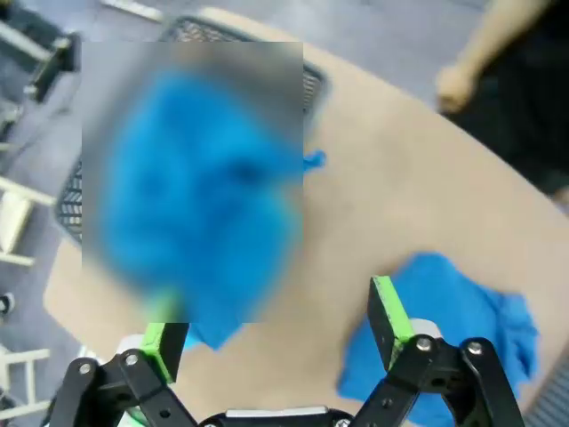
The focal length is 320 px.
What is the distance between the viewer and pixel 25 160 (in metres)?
1.398

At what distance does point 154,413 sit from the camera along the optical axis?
7.6 cm

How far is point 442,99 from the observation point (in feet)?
1.930

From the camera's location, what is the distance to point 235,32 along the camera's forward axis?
0.316 m

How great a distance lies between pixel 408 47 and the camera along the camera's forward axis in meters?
1.274

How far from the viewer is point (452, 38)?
125.9 cm

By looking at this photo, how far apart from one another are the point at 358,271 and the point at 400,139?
195 millimetres

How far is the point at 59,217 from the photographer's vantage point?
12.88 inches

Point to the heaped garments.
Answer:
[196, 187]

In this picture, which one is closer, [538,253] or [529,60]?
[529,60]

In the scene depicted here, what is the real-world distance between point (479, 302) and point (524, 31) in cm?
42.2

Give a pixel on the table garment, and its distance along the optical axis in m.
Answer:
(444, 311), 0.327 m

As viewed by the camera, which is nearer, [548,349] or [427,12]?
[548,349]

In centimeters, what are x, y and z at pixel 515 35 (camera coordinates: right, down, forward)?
(37.3, -30.4, 35.8)

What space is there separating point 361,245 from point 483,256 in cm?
19.3

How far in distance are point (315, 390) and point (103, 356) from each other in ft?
1.136

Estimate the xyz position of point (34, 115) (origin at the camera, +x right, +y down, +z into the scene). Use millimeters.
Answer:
(-1464, -633, 1405)

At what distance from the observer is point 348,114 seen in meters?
0.431
